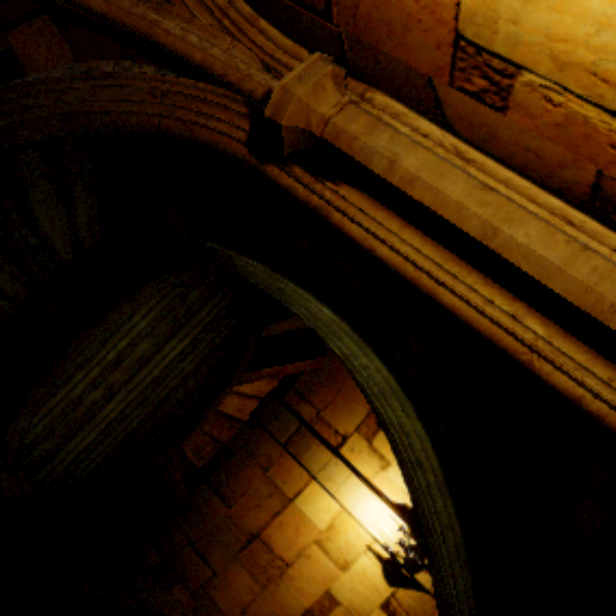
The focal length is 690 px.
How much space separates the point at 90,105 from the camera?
378 cm

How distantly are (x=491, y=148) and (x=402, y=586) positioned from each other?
8.85m

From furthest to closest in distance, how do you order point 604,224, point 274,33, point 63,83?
point 63,83
point 274,33
point 604,224

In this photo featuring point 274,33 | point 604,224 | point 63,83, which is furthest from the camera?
point 63,83

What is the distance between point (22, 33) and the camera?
3.63 m

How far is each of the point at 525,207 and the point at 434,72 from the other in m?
0.63

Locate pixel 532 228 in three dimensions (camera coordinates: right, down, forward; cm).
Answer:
(80, -29, 279)

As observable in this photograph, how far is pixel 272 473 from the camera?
11.3 m

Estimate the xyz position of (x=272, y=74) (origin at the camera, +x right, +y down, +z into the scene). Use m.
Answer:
(-0.21, -1.15, 3.49)

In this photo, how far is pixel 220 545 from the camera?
10.9 m

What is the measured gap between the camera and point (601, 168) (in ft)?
8.52

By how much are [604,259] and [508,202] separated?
389mm

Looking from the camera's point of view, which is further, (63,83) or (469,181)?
(63,83)

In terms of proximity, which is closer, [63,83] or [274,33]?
[274,33]

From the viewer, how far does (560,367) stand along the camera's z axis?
294 cm

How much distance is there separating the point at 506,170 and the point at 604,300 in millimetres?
656

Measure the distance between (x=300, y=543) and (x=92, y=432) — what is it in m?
4.65

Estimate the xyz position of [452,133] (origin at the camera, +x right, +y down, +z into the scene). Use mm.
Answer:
(564, -725, 3072)

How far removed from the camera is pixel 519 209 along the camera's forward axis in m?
2.84

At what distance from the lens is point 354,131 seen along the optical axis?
308 centimetres

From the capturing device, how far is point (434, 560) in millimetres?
7822

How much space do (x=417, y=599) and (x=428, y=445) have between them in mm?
3827
